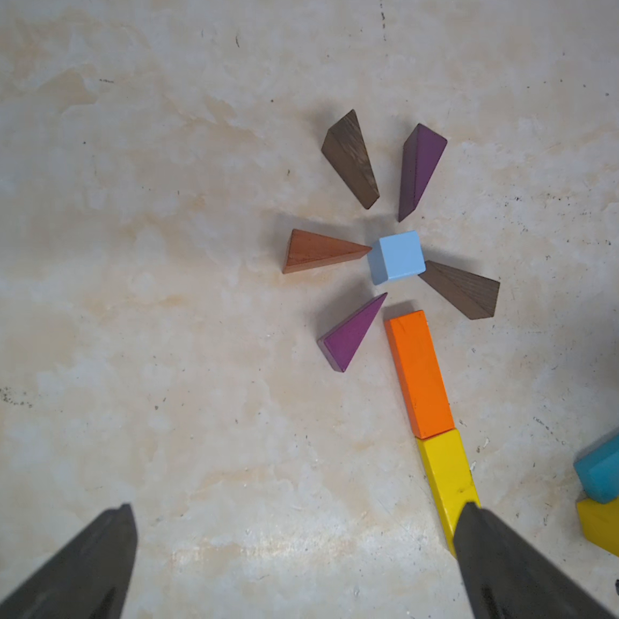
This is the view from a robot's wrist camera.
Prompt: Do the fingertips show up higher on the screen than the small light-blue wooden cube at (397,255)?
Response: no

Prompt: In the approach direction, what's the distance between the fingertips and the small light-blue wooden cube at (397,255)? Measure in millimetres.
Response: ~188 mm

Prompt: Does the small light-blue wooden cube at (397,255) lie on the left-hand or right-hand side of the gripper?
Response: right

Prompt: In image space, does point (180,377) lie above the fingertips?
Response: yes

